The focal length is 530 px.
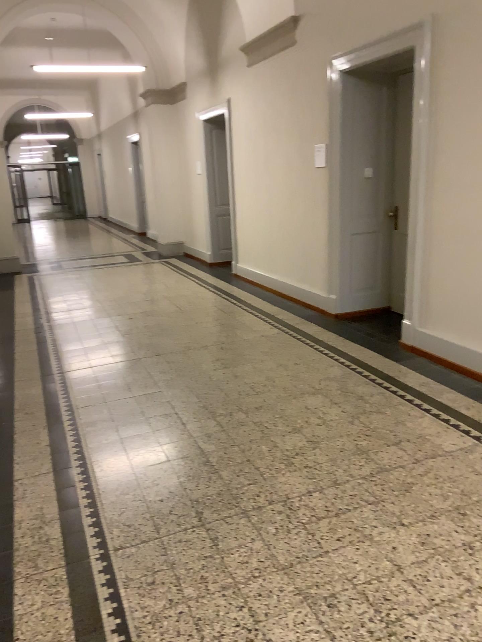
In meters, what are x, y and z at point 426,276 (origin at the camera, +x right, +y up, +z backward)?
(1.47, 0.30, -4.18)

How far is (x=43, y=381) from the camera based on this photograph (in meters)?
4.20

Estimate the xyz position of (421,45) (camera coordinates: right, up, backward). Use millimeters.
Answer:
(1305, 1931, -3814)

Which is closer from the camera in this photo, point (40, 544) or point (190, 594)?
point (190, 594)

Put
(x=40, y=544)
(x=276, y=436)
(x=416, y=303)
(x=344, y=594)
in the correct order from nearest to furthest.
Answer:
1. (x=344, y=594)
2. (x=40, y=544)
3. (x=276, y=436)
4. (x=416, y=303)

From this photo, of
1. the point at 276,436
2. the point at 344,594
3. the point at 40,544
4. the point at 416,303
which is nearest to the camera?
the point at 344,594

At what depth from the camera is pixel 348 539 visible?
7.42 feet

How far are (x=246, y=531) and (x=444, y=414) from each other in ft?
5.37

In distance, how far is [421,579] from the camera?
6.63 feet

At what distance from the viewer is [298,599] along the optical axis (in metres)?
1.96

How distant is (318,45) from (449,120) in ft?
5.49

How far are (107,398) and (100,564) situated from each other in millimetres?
1723

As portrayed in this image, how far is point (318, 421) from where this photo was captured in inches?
131

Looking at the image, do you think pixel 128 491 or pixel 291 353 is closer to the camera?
pixel 128 491

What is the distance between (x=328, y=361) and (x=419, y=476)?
1665 millimetres

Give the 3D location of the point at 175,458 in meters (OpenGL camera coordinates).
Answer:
(-0.36, -0.81, -2.98)

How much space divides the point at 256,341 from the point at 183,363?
766mm

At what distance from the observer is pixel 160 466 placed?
290cm

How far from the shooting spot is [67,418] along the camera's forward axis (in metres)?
3.52

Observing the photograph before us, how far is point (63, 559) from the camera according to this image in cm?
222

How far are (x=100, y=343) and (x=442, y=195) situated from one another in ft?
10.5

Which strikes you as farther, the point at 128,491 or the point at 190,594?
the point at 128,491

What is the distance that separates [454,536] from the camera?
2.25 meters
